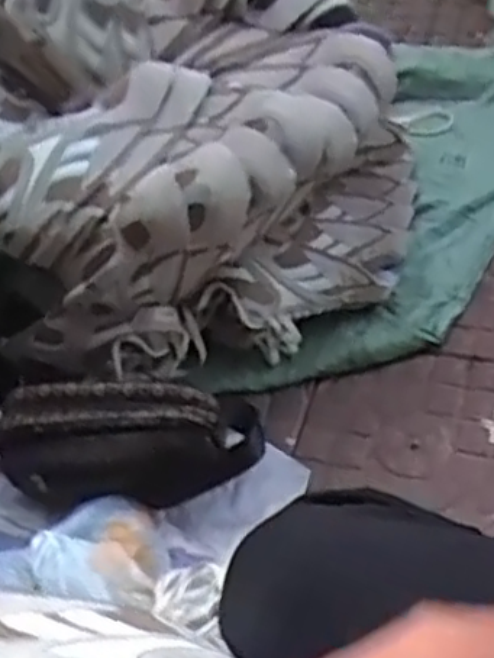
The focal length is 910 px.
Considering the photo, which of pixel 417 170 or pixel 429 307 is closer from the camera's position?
pixel 429 307

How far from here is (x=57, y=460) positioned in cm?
89.5

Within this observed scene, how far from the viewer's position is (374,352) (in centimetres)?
100.9

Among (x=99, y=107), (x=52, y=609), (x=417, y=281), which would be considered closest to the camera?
(x=52, y=609)

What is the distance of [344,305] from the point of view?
1.010 m

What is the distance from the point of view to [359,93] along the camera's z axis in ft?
2.837

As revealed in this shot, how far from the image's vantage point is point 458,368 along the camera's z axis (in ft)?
3.254

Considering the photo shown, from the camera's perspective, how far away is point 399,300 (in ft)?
3.435

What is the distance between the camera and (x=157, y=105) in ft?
2.827

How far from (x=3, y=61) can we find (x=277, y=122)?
321mm

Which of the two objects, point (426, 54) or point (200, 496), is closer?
point (200, 496)

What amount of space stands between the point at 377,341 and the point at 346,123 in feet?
0.881

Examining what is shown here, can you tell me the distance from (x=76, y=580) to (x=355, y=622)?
1.477 ft

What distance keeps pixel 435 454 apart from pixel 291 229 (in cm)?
28.2

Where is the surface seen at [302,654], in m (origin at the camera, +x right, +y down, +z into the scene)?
(0.027, 0.158, 0.442)

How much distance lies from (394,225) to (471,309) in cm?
13.5

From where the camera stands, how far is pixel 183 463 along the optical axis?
2.935 ft

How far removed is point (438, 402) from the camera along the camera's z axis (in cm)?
97.6

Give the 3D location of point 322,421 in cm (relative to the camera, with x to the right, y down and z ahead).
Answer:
(8.2, 9.9, 97.3)

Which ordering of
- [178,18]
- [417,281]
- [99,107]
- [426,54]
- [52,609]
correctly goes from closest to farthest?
[52,609]
[99,107]
[178,18]
[417,281]
[426,54]

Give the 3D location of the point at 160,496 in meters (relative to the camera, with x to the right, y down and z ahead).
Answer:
(-0.085, 0.167, 0.920)

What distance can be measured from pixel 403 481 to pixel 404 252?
27.4 centimetres
